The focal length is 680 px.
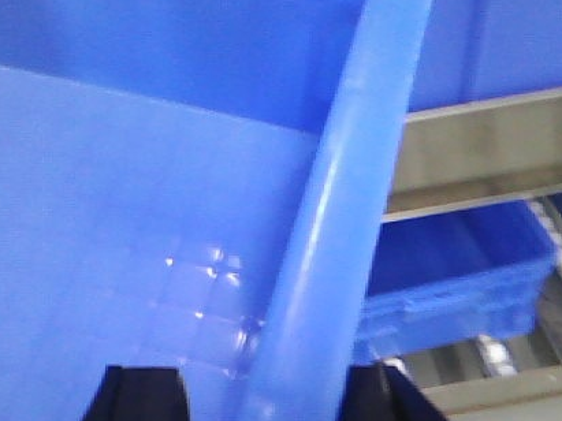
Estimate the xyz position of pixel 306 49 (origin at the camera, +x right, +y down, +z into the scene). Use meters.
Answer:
(0.011, -0.068, 0.289)

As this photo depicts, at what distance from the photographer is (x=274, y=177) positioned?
307mm

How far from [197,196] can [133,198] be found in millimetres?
29

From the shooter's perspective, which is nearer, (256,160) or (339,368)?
(339,368)

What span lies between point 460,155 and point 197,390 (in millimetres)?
316

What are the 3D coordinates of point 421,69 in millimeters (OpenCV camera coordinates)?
(92, -93, 452)

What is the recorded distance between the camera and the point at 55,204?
0.30 metres

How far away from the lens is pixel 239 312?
275 millimetres

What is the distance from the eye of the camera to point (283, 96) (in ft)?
1.01

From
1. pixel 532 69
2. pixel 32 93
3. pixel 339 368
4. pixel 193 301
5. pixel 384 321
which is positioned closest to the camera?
pixel 339 368

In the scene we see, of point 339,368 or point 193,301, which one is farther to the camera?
point 193,301

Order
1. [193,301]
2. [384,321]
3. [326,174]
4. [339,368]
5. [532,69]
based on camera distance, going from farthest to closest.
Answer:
[384,321], [532,69], [193,301], [326,174], [339,368]

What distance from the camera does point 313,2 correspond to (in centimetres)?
27.5

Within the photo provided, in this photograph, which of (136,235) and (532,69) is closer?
(136,235)

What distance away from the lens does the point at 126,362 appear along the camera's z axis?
25.6 centimetres

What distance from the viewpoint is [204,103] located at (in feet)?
1.05

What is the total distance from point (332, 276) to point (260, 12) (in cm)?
18.6

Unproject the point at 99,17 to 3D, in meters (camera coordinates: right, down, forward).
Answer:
(-0.082, -0.088, 0.305)

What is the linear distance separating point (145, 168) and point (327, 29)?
10.2cm

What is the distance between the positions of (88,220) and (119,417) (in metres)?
0.22

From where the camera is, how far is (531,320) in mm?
973

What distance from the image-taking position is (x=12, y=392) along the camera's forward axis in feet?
0.83

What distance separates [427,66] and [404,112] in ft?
1.00
